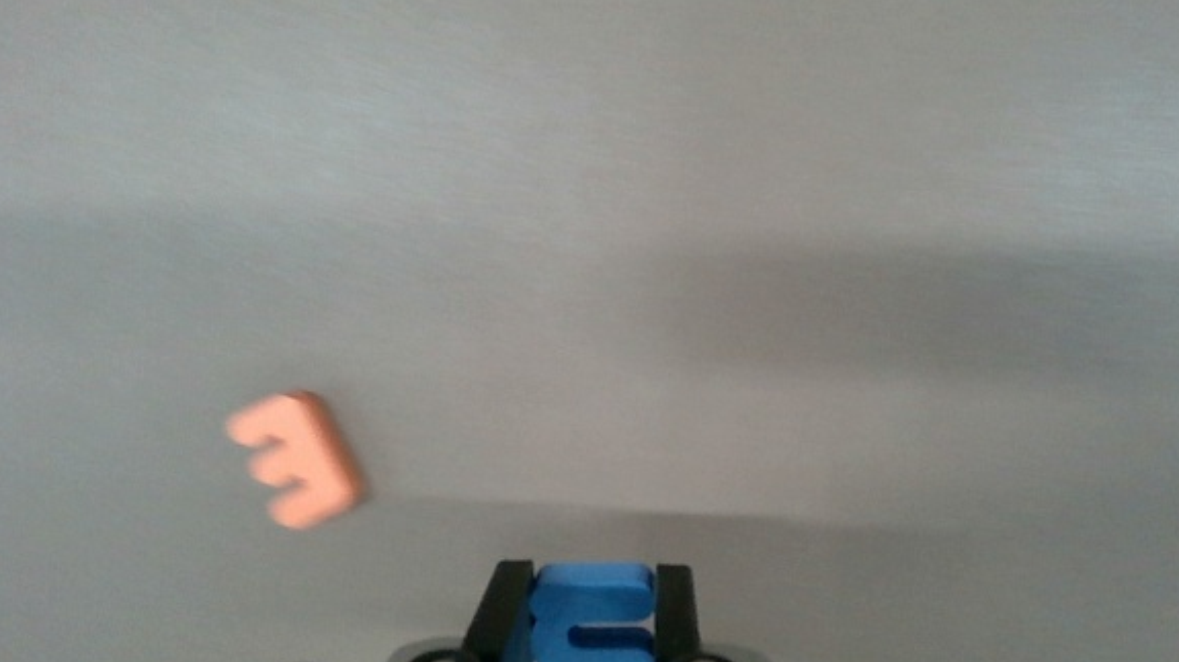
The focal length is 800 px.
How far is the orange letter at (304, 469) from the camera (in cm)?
20.1
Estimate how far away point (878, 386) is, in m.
0.193
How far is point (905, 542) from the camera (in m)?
0.197
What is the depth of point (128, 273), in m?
0.203
